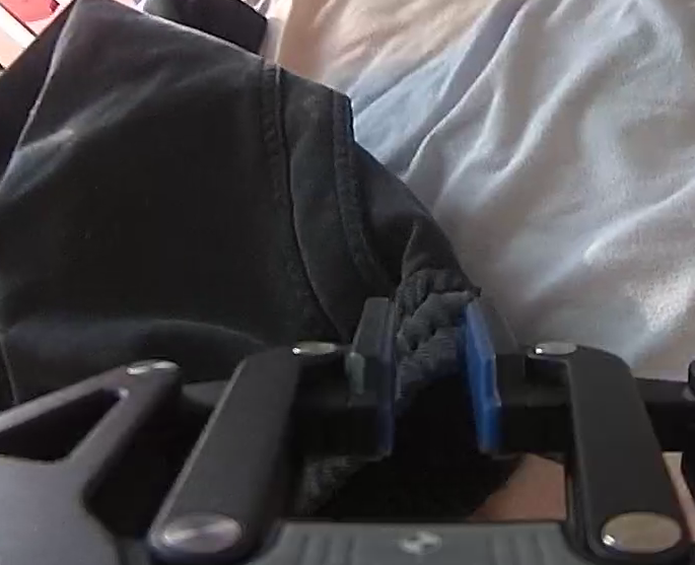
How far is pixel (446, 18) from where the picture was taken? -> Pixel (446, 18) sits about 30.1 cm away.
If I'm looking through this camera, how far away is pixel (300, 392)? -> Around 9.6 cm.
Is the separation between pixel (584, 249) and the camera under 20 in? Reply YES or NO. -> YES
